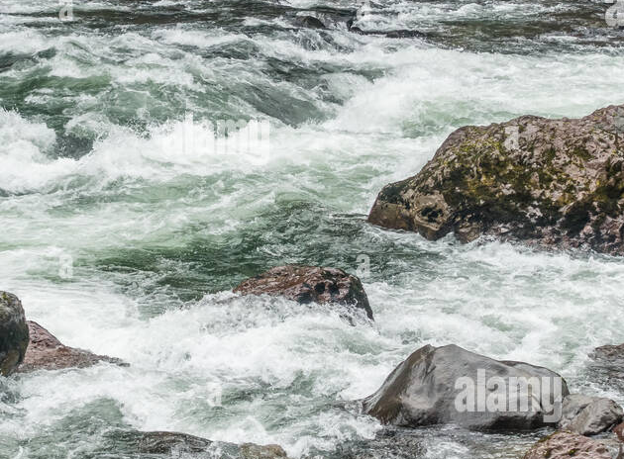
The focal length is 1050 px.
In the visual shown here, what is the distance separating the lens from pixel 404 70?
59.0 feet

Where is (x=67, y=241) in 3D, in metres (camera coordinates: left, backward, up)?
(2.57, -10.95, -0.13)

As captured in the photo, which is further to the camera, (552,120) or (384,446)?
(552,120)

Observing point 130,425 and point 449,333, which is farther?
point 449,333

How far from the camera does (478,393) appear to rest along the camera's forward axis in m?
7.54

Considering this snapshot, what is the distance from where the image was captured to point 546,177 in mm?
10944

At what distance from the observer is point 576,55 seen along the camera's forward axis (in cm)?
1954

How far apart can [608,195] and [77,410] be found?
5886 mm

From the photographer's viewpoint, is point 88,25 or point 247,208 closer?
point 247,208

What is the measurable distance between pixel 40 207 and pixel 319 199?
10.7ft

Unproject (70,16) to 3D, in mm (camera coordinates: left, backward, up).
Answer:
(4785, -20472, 4241)

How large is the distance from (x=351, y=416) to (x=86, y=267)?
382 centimetres

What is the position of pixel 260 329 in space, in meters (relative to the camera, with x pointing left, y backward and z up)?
(0.43, -8.86, -0.84)

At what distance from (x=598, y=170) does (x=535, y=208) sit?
735 millimetres

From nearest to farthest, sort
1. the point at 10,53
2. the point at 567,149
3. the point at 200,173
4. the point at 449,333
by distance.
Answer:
1. the point at 449,333
2. the point at 567,149
3. the point at 200,173
4. the point at 10,53

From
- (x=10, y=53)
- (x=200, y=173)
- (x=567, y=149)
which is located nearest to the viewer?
(x=567, y=149)

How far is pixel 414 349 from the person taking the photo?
864 cm

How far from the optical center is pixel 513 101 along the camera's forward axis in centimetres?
1639

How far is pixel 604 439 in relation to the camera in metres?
7.02

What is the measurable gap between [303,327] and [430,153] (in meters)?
5.76

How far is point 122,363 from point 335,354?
170 cm

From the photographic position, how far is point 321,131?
50.1 ft

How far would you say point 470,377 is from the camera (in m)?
7.61
